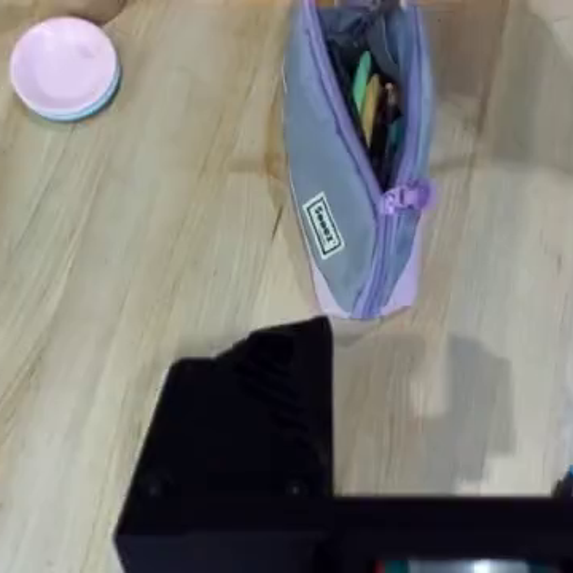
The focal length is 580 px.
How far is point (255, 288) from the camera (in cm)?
42.3
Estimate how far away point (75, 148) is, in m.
0.44
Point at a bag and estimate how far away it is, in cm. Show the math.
Pixel: (358, 144)
Endpoints: (288, 159), (427, 159)
Span in pixels = 427 - 288 = 139 px
Real span ~ 9.1 cm
Depth = focal length * real span / span in pixels = 580 * 9.1 / 139 = 38.0 cm
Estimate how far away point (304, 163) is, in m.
0.38
